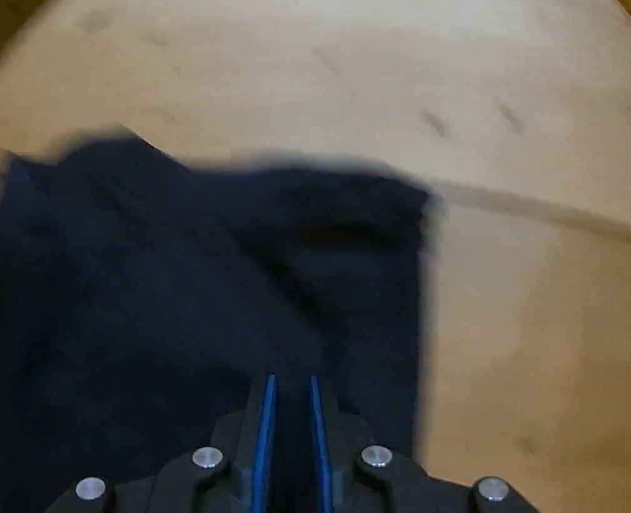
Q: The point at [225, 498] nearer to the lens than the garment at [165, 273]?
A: yes
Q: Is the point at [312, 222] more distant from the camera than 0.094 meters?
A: yes
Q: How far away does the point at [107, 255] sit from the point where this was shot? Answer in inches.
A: 6.9 inches
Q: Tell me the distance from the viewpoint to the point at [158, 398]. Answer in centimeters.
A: 15.3 centimeters
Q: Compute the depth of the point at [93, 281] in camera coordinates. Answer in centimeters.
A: 17.1 centimeters
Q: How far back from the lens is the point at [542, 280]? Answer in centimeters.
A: 19.0 centimeters
